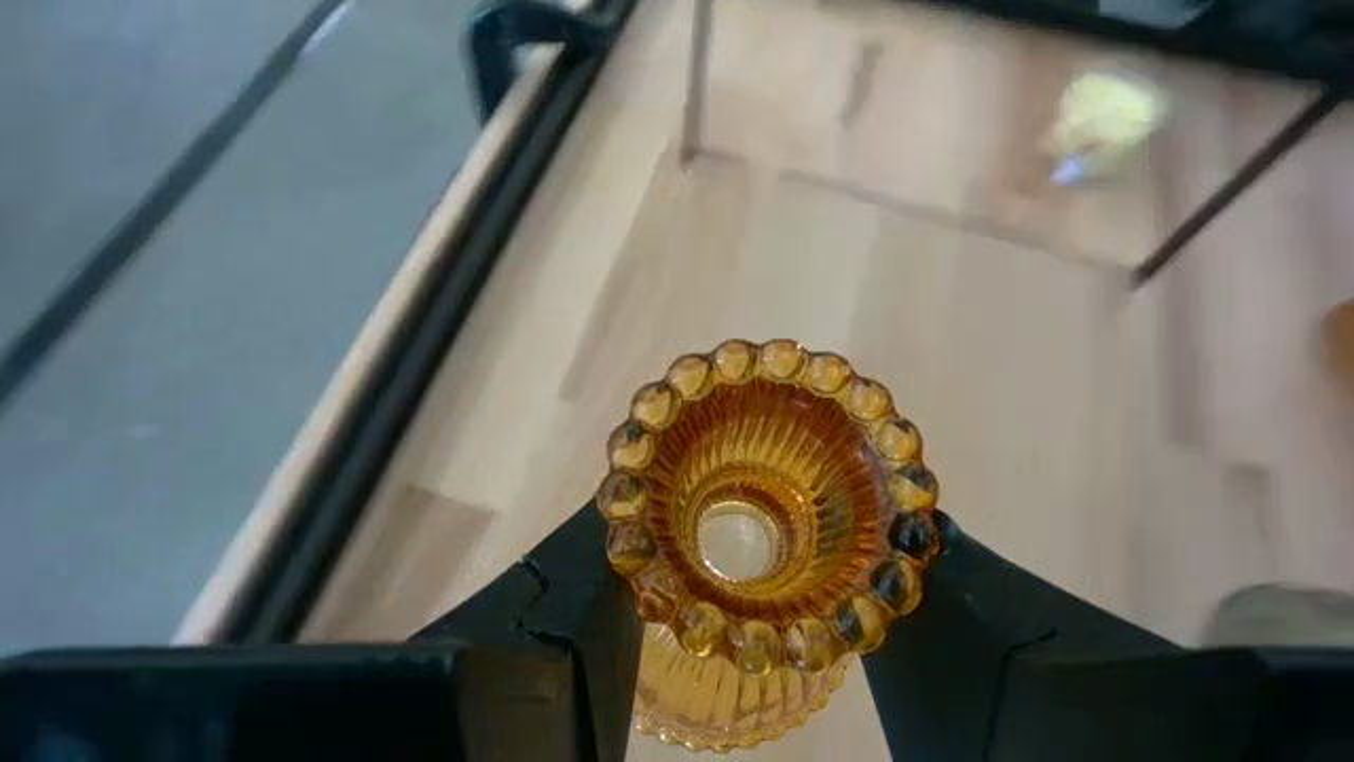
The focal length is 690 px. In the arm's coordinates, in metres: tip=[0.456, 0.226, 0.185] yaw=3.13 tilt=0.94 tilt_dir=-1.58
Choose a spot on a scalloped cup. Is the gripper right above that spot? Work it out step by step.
Scalloped cup: at (860, 627)
Where the gripper would land: (746, 507)
Gap right in the image ≈ 0.009 m
Gap up in the image ≈ -0.026 m
Image right, in the arm's axes = (cos(yaw), sin(yaw)) = (cos(3.13), sin(3.13)) = (-1.000, 0.012)
Image up, in the arm's axes = (-sin(yaw), cos(yaw)) = (-0.012, -1.000)
Move = gap right × image right + gap up × image up = 0.009 × (-1.000, 0.012) + (-0.026) × (-0.012, -1.000) = (-0.009, 0.026) m
Target = tip + move = (0.456, 0.226) + (-0.009, 0.026) = (0.447, 0.252) m
Length of the move = √((-0.009)² + 0.026²) = 0.028 m
Lined up (within 0.02 m)? 0.028 ≥ 0.02, so no
